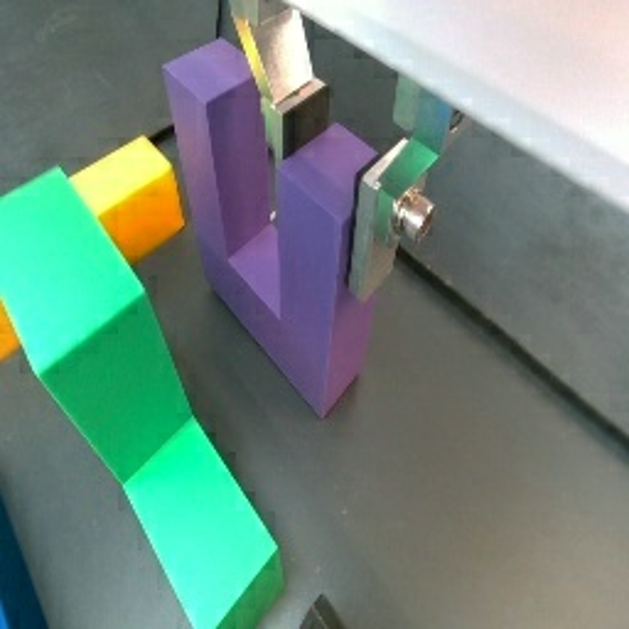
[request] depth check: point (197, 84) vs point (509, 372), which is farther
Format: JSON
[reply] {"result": "point (509, 372)"}
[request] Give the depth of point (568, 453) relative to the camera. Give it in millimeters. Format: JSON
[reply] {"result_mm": 189}
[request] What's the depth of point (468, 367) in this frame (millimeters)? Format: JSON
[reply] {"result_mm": 213}
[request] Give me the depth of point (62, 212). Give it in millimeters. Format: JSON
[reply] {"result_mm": 121}
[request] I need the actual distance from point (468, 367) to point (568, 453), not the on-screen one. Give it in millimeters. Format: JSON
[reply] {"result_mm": 56}
